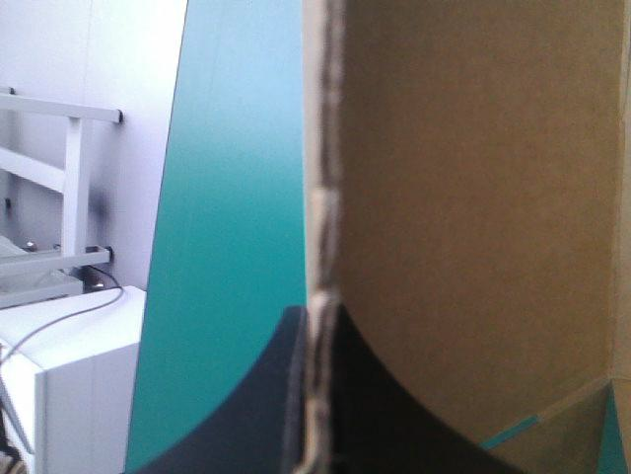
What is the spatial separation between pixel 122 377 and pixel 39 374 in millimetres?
228

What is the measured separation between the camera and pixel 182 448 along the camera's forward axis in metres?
0.06

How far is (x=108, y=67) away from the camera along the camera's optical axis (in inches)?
80.56

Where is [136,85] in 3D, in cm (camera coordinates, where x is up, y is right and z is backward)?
(50.5, -69.3, -194.8)

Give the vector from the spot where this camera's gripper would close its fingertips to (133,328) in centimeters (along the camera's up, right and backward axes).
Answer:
(-32.3, -54.7, -138.5)

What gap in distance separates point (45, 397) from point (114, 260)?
2.946 feet

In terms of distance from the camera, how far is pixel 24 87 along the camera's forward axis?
2491 millimetres

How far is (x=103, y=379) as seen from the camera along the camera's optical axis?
4.416 ft

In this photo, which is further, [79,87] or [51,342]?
[79,87]

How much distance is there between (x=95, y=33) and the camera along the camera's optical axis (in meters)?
2.09

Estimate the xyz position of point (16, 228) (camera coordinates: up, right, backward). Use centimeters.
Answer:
(-8.7, -161.6, -269.9)

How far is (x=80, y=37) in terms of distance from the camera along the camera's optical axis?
216.0 cm

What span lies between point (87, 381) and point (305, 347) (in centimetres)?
142.5

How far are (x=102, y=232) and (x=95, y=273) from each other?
175 millimetres

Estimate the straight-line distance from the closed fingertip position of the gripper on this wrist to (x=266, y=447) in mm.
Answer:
57

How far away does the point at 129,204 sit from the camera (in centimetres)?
199.8

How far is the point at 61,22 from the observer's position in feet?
7.38

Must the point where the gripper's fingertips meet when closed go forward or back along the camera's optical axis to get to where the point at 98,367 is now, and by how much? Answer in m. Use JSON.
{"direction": "forward", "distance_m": 1.213}

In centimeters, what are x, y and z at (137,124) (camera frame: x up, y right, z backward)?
(34.9, -69.1, -195.0)

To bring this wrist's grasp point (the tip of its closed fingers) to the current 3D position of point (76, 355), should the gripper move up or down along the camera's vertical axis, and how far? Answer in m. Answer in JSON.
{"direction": "down", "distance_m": 0.350}

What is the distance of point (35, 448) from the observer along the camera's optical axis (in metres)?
1.24

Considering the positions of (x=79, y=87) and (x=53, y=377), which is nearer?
(x=53, y=377)

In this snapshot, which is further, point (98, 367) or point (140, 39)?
point (140, 39)

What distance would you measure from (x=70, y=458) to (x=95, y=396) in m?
0.17

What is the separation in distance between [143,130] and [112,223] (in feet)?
1.43
